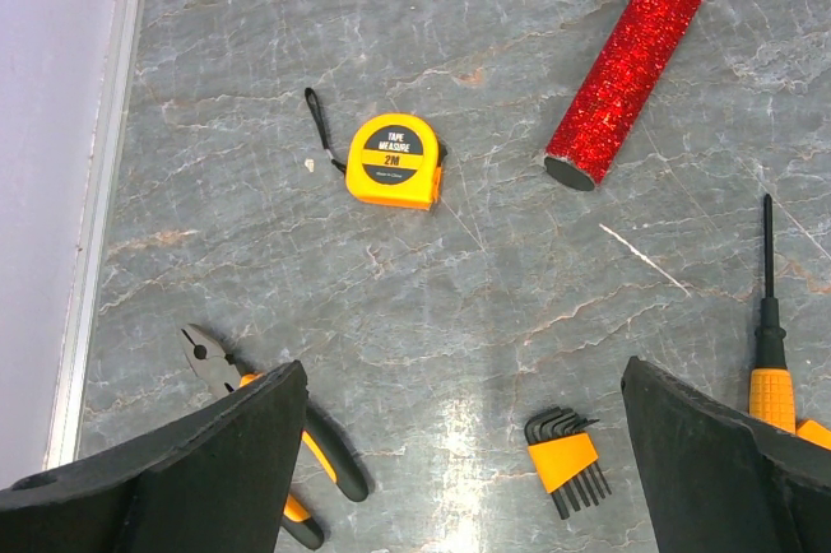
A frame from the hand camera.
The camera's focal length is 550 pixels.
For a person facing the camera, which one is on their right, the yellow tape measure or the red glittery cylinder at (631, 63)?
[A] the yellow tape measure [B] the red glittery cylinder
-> [A] the yellow tape measure
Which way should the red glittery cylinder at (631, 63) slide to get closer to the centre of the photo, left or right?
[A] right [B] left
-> [B] left
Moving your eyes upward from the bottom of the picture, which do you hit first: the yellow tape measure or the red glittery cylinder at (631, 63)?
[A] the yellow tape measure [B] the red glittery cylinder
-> [A] the yellow tape measure
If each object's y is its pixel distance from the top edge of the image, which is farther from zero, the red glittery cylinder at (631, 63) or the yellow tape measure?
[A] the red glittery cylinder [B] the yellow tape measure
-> [B] the yellow tape measure
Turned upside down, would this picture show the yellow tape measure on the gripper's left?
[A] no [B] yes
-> [A] no
